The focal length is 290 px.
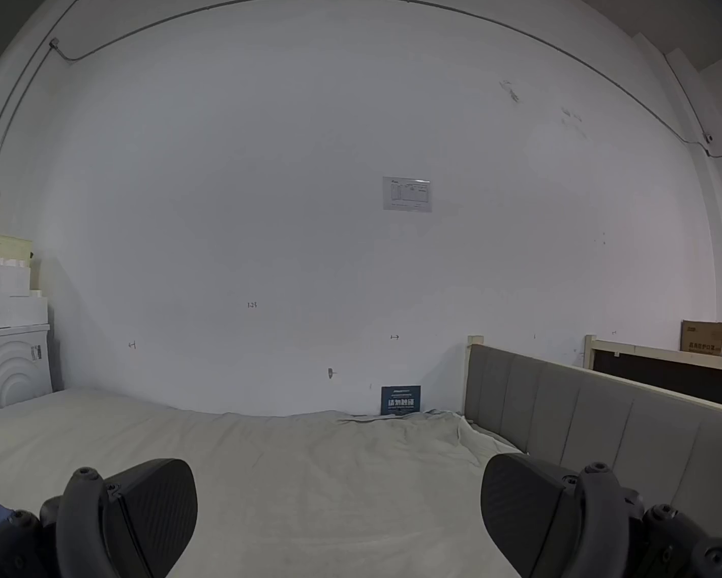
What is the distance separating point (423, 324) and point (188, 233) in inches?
44.71

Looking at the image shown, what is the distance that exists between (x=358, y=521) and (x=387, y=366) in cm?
76.5

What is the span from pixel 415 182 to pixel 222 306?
1018 mm

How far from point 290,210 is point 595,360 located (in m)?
1.794

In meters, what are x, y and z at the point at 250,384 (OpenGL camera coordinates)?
(-0.475, -0.406, -1.132)

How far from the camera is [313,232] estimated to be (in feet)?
3.980

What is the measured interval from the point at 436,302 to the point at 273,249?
0.742 meters

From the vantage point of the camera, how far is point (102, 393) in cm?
99.4

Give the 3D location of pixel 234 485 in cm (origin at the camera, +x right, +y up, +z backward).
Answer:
(-30.5, -47.0, -54.4)

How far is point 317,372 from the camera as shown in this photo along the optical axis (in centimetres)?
116.9

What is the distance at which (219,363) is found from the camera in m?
1.126

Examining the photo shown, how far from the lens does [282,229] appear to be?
1.200 meters

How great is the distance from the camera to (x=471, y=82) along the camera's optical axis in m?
1.365

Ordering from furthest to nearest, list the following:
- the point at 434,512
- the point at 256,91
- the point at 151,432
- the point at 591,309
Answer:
the point at 591,309 → the point at 256,91 → the point at 151,432 → the point at 434,512

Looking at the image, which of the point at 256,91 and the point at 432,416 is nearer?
the point at 432,416

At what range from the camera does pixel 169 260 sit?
1.138 meters

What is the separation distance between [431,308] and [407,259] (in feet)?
0.779

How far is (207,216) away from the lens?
117.1cm

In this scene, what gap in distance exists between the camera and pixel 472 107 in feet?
4.415

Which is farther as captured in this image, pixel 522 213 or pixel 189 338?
pixel 522 213

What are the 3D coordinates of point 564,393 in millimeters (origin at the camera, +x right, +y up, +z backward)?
(495, -232, -555)

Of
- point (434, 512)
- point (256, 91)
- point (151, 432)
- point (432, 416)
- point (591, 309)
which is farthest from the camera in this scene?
point (591, 309)

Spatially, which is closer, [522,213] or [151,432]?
[151,432]
